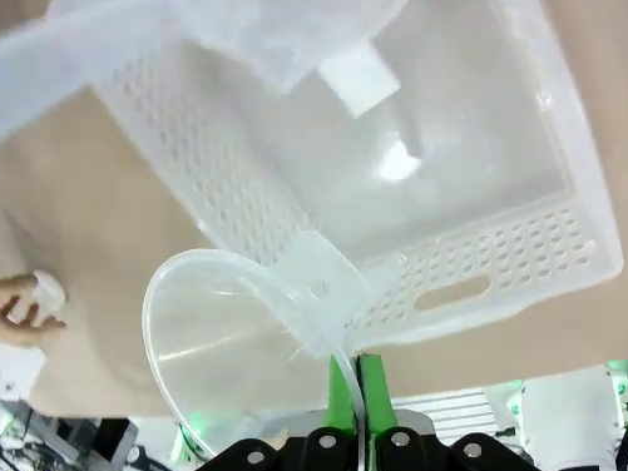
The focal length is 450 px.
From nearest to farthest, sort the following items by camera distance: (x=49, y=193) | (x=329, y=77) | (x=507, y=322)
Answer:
(x=329, y=77), (x=507, y=322), (x=49, y=193)

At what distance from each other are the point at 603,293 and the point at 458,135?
179mm

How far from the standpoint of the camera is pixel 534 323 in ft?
1.126

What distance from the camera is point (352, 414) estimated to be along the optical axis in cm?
11.4

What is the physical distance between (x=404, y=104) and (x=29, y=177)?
363mm

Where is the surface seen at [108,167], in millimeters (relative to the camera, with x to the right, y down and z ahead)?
(-177, -60, 362)

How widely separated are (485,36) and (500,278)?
145 mm

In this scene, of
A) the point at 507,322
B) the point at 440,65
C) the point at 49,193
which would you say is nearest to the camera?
the point at 440,65

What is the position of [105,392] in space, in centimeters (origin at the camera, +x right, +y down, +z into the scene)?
(-32.7, 23.7, 62.6)

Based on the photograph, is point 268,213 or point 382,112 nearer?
point 382,112

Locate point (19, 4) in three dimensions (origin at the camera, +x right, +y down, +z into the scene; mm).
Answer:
(-245, -194, 285)

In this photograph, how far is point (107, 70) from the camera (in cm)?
17.5

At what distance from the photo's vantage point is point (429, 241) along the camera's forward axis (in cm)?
32.5

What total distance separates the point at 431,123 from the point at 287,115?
94 millimetres

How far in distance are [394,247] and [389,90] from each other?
0.396 feet

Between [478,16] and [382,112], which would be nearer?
[478,16]

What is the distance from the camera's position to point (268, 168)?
1.055 ft

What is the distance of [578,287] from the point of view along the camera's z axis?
221 millimetres

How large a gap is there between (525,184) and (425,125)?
0.079 metres

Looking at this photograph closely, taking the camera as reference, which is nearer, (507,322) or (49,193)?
(507,322)

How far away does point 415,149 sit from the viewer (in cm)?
28.8

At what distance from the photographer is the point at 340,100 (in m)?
0.282

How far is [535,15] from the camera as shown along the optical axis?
0.518ft
